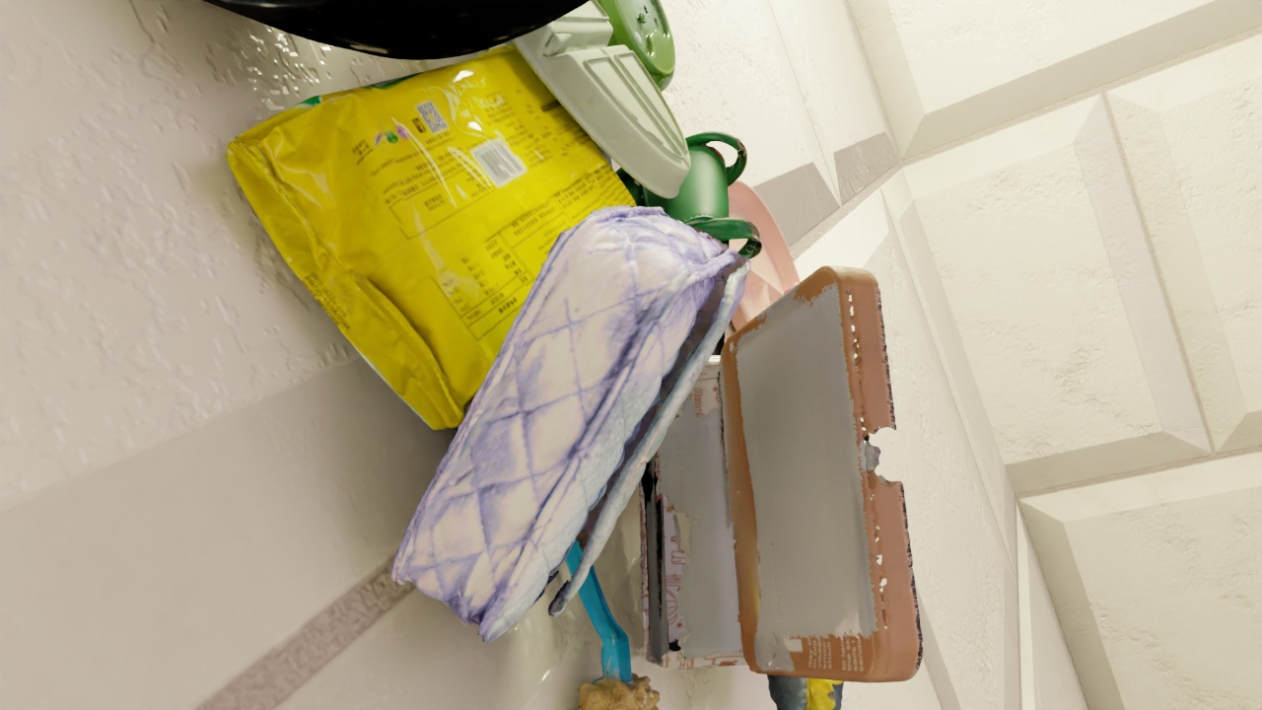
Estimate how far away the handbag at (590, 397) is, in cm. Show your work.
Opposite edges: (679, 221), (458, 617)
True span: about 20.6 cm
Apparent span = sqrt((679 - 458)^2 + (617 - 221)^2) = 453 px
Focal length: about 900 px
Distance = focal length * true span / apparent span = 900 * 20.6 / 453 = 40.9 cm
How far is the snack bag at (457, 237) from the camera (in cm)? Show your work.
Opposite edges: (230, 143), (463, 420)
True span: about 18.8 cm
Apparent span = sqrt((463 - 230)^2 + (420 - 143)^2) = 362 px
Distance = focal length * true span / apparent span = 900 * 18.8 / 362 = 46.7 cm
